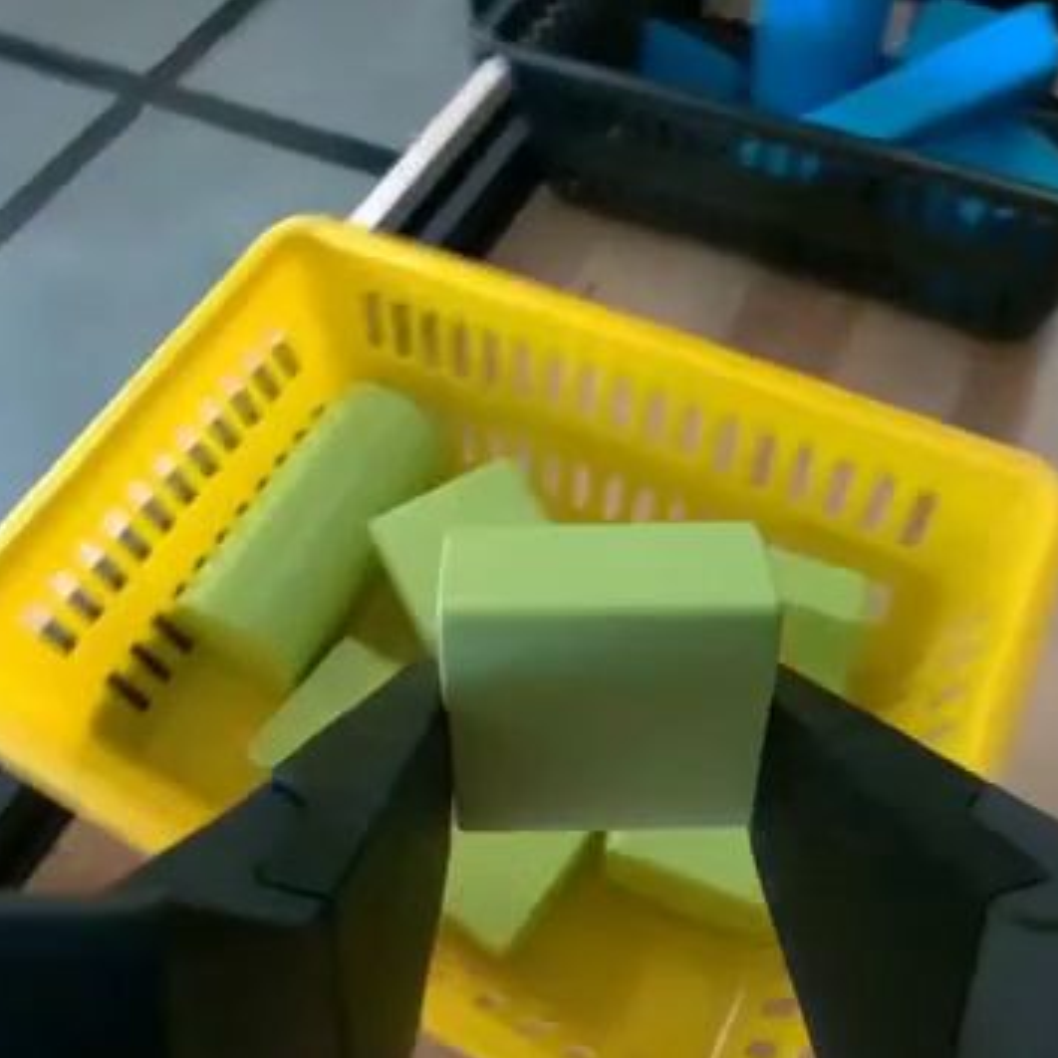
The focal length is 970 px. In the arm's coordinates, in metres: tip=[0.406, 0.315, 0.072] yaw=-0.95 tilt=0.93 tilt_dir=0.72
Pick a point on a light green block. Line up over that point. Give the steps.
Light green block: at (602, 667)
Going straight down, the gripper lands at: (608, 709)
Gap right in the picture ≈ 0.000 m
Gap up in the picture ≈ -0.005 m (as if seen from straight overhead; perspective puts the point's pixel above the landing spot)
Picture right, in the arm's axes = (cos(yaw), sin(yaw)) = (cos(-0.95), sin(-0.95)) = (0.582, -0.813)
Picture up, in the arm's axes = (-sin(yaw), cos(yaw)) = (0.813, 0.582)
Move = gap right × picture right + gap up × picture up = 0.000 × (0.582, -0.813) + (-0.005) × (0.813, 0.582) = (-0.004, -0.003) m
New position = tip + move = (0.406, 0.315) + (-0.004, -0.003) = (0.402, 0.312) m
Length of the move = √((-0.004)² + (-0.003)²) = 0.005 m
Lined up before the move (within 0.02 m)? 0.005 < 0.02, so yes
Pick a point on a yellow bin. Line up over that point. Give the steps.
Yellow bin: at (127, 533)
Going straight down, the gripper lands at: (608, 709)
Gap right in the picture ≈ -0.088 m
Gap up in the picture ≈ 0.054 m
Picture right, in the arm's axes = (cos(yaw), sin(yaw)) = (cos(-0.95), sin(-0.95)) = (0.582, -0.813)
Picture up, in the arm's axes = (-sin(yaw), cos(yaw)) = (0.813, 0.582)
Move = gap right × picture right + gap up × picture up = -0.088 × (0.582, -0.813) + 0.054 × (0.813, 0.582) = (-0.007, 0.103) m
New position = tip + move = (0.406, 0.315) + (-0.007, 0.103) = (0.399, 0.418) m
Length of the move = √((-0.007)² + 0.103²) = 0.103 m
Lined up before the move (within 0.02 m)? 0.103 ≥ 0.02, so no
